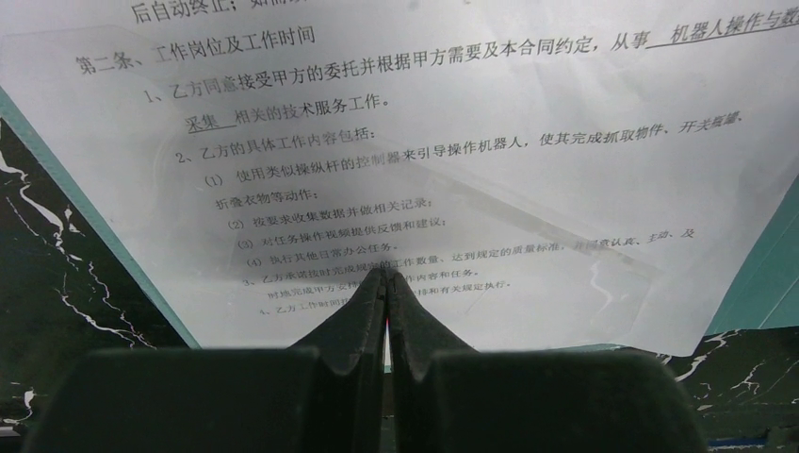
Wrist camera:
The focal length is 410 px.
> What distance along the pointing axis separates the jaws from the files at (x=452, y=123), in inches? Just the number.
0.4
> Looking at the gripper, is the files at (x=452, y=123) off to its left or its right?
right
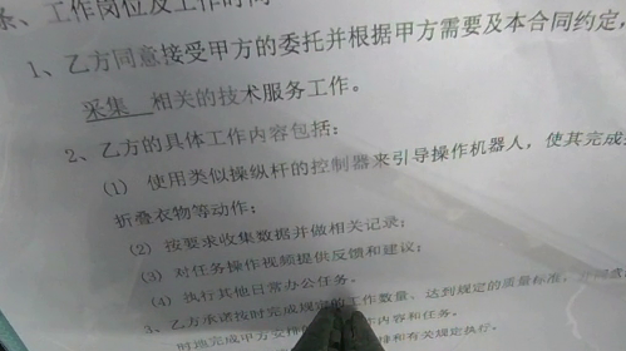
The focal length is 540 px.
> What distance along the pointing axis separates the jaws from the printed sheet at (x=392, y=138), in inches? Just the number.
0.4
> Looking at the gripper, is the printed sheet at (x=392, y=138) off to its left or its right?
right
